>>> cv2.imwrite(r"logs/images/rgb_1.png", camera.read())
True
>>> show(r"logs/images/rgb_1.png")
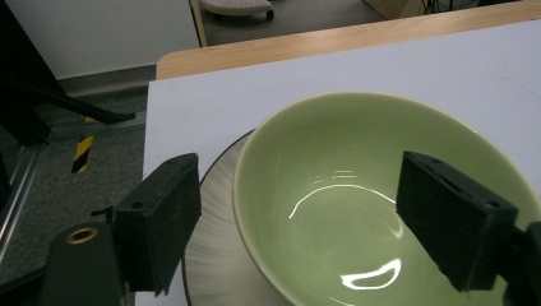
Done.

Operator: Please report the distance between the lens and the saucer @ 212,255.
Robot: about 15.2 centimetres
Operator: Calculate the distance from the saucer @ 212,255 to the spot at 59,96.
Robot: about 116.5 centimetres
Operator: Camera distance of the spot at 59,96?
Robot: about 100.8 centimetres
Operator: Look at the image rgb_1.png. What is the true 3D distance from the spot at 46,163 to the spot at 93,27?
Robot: about 56.0 centimetres
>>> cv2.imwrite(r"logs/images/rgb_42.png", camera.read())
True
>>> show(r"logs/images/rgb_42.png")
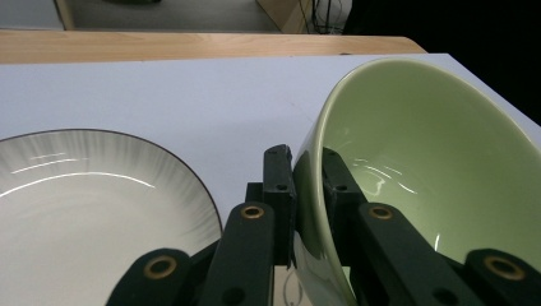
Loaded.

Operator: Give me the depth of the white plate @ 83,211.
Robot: about 18.7 centimetres
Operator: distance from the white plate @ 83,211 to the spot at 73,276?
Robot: about 4.2 centimetres
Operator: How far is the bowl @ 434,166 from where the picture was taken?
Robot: about 12.9 centimetres
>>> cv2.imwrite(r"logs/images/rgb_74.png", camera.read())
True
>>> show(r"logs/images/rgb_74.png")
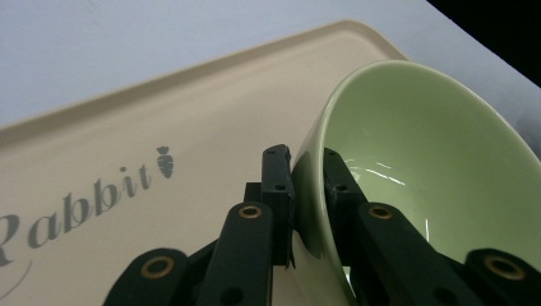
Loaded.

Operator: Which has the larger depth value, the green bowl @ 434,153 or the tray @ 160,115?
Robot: the tray
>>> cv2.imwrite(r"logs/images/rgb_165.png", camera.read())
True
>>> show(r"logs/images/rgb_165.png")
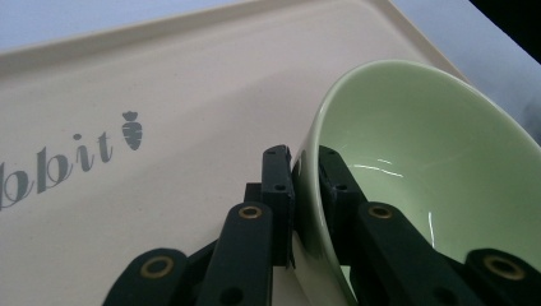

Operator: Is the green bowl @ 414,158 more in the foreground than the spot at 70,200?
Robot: no
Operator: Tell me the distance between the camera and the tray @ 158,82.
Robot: about 14.3 centimetres
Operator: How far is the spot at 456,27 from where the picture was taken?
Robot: about 31.9 centimetres
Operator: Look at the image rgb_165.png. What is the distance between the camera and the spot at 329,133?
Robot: about 12.2 centimetres
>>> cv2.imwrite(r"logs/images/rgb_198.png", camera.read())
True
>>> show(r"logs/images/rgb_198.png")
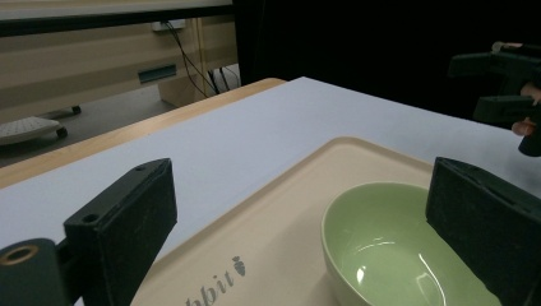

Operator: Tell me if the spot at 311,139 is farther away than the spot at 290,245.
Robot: yes
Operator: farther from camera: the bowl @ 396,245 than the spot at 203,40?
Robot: no
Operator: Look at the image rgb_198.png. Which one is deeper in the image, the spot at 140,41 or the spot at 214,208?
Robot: the spot at 140,41
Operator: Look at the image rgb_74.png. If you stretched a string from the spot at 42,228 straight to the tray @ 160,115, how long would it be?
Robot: about 8.1 centimetres
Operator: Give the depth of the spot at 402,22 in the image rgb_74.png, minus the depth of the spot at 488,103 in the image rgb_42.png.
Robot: 24.9 centimetres
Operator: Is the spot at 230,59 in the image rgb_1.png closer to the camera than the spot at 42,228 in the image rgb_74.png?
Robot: no
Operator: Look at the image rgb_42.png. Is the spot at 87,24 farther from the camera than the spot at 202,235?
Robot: yes
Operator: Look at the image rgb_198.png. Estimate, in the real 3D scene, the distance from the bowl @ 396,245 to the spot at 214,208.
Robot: about 17.7 centimetres
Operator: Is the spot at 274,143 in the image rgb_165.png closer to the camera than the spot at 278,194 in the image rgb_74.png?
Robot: no
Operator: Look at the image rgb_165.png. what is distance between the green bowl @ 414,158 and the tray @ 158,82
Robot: about 13.8 centimetres
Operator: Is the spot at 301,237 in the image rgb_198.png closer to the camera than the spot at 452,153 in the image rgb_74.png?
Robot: no
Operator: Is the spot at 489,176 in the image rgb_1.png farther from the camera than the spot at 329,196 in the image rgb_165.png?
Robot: yes
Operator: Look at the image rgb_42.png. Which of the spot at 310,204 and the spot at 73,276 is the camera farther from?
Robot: the spot at 73,276
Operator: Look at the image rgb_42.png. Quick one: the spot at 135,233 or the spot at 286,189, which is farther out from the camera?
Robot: the spot at 135,233
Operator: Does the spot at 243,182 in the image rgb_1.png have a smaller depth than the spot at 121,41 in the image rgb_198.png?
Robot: yes
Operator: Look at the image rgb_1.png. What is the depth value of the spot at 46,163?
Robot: about 100.9 centimetres
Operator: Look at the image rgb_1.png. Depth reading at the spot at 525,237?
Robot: about 6.2 centimetres
